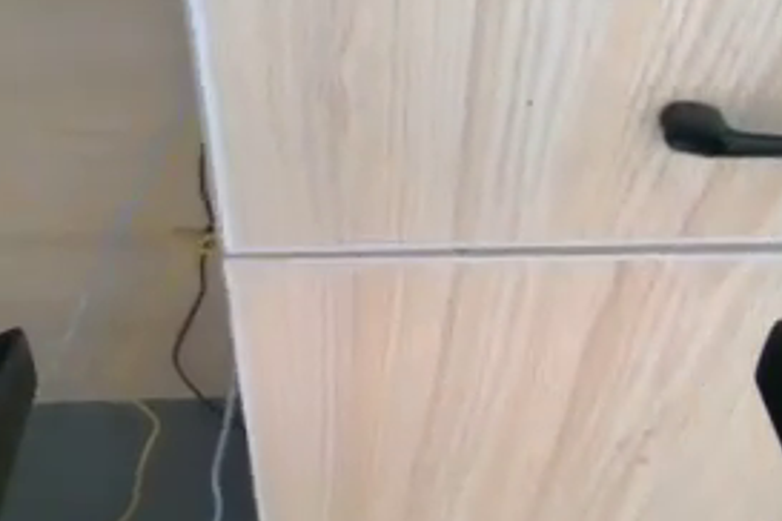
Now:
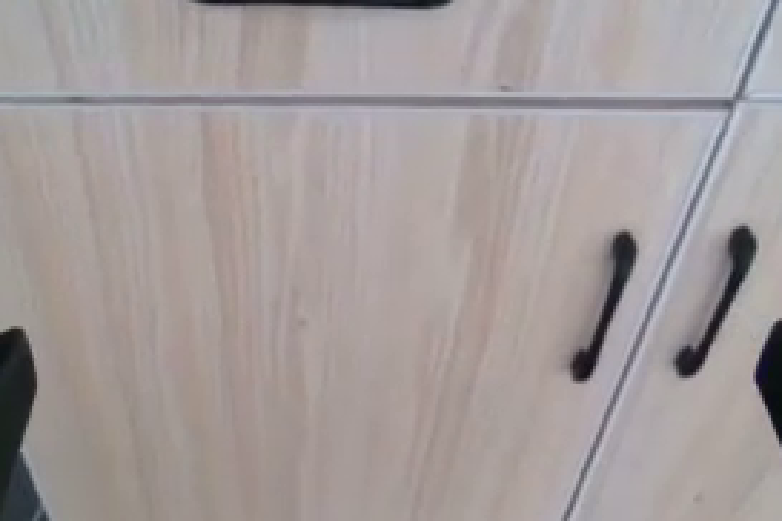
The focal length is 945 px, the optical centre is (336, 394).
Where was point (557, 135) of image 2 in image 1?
out of view
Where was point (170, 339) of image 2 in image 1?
[473, 471]
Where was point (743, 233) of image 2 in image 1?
out of view
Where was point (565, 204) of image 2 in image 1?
out of view
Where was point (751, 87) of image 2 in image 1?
out of view
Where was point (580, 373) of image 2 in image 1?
out of view
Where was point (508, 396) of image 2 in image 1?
out of view
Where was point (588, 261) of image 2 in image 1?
out of view
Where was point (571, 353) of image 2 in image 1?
out of view
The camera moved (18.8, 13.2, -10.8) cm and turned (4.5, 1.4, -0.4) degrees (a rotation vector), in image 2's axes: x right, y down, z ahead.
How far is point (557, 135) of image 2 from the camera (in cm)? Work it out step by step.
Same point in image 1: out of view, so can't triangulate
Estimated depth ≈ 54.9 cm
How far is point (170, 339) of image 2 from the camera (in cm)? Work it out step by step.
Same point in image 1: (473, 471)
Lens distortion: small
With the camera's turn undone = (473, 471) rotated by (-4.5, -1.4, 0.4) degrees = (450, 547)
Parallax in x = 450 − 170 = 280 px
Pixels from centre = 450 − 336 = 114 px
Depth = (focal length × move right − pixels from centre × move ahead) / parallax = (945 × 18.8 − 114 × (-10.8)) / 280 = (17766 − (-1231.2)) / 280 = 18997.2 / 280 = 67.8 cm
